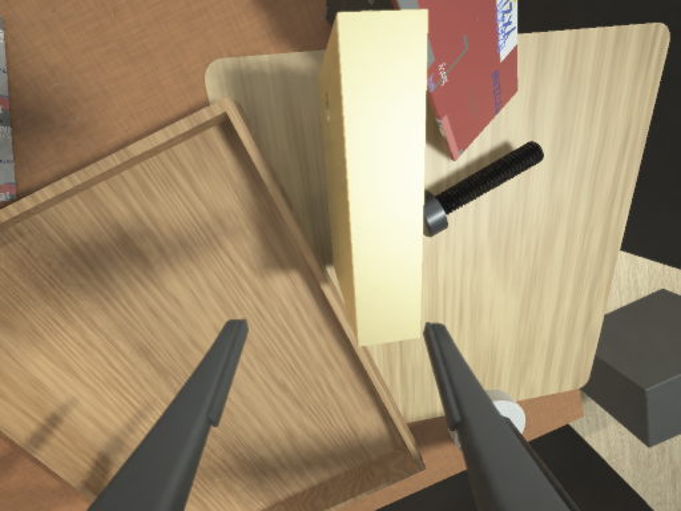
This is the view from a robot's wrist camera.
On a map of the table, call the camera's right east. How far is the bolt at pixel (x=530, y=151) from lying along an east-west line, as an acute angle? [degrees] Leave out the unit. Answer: 29
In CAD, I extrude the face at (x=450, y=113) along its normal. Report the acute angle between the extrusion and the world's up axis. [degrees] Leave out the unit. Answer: 39
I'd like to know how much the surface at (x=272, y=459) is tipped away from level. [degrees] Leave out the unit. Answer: 0
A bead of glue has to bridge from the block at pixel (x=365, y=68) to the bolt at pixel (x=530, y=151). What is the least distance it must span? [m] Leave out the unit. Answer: 0.030
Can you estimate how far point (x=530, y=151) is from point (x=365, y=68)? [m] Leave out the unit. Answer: 0.186
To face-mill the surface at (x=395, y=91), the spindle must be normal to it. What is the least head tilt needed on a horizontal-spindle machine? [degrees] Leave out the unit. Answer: 90
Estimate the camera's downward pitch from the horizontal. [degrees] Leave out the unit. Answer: 69
